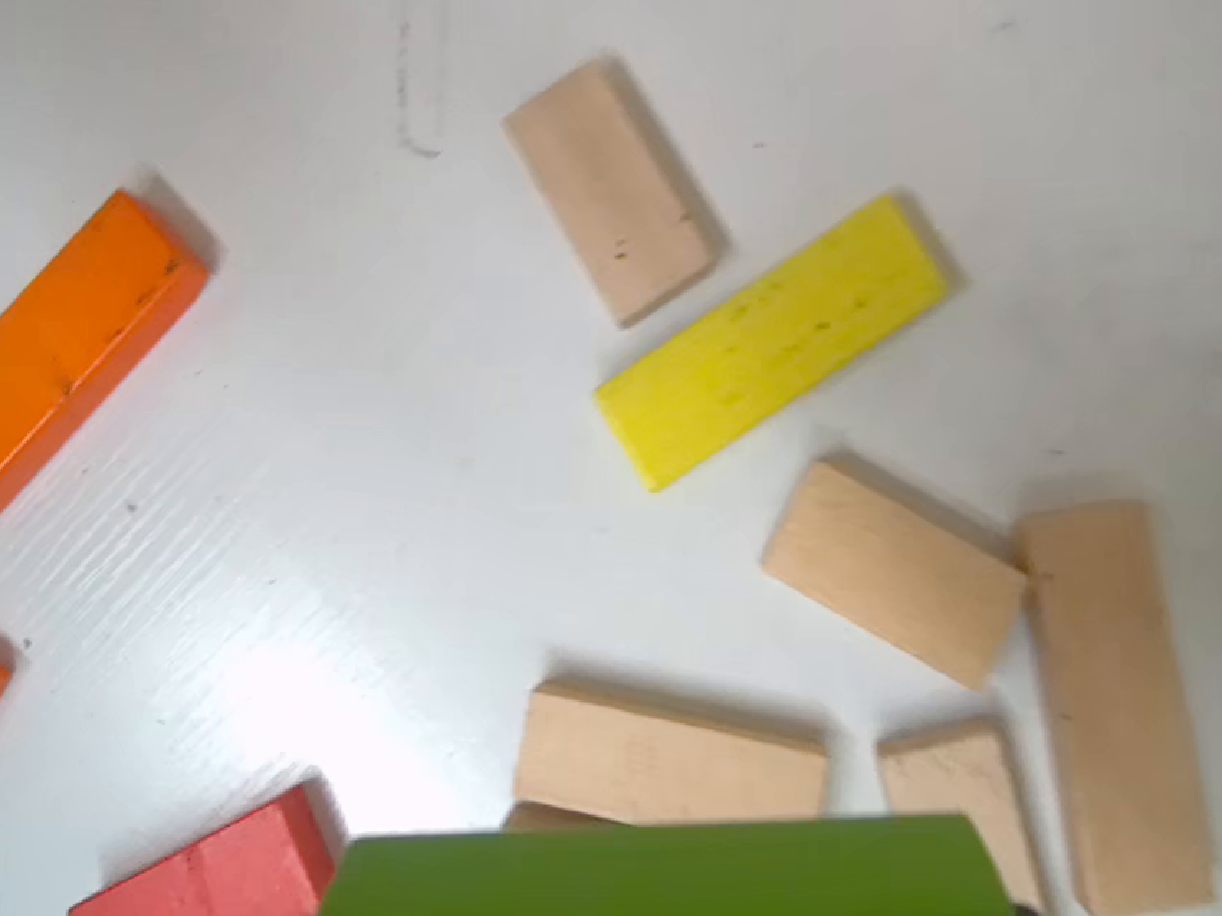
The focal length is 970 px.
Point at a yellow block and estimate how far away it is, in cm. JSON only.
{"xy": [858, 282], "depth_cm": 24.3}
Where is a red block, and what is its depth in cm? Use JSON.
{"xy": [235, 893], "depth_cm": 23.8}
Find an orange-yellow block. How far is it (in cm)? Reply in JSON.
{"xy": [33, 378], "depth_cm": 24.9}
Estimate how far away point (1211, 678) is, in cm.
24.3
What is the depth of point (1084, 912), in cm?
24.1
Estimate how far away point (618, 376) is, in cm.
24.5
